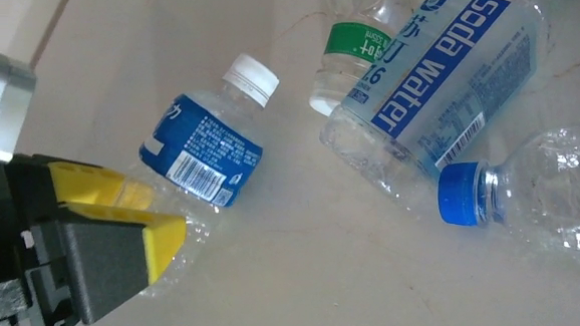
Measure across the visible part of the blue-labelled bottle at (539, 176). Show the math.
True size ≈ 4.8 cm
Edge pixels: (539, 133), (539, 250)
Size in the image = 250 - 133 = 117 px
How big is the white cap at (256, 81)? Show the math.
True size ≈ 2.9 cm
Edge pixels: (232, 64), (273, 93)
Size in the image = sqrt((273 - 232)^2 + (93 - 64)^2) = 50 px
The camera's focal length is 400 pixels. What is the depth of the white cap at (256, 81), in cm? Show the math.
Depth = focal length * true size / size in the image = 400 * 2.9 / 50 = 23.2 cm
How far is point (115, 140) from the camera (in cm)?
37.7
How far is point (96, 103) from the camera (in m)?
0.413
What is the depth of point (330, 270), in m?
0.235
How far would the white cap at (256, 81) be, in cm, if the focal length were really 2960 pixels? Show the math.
Depth = focal length * true size / size in the image = 2960 * 2.9 / 50 = 171.7 cm
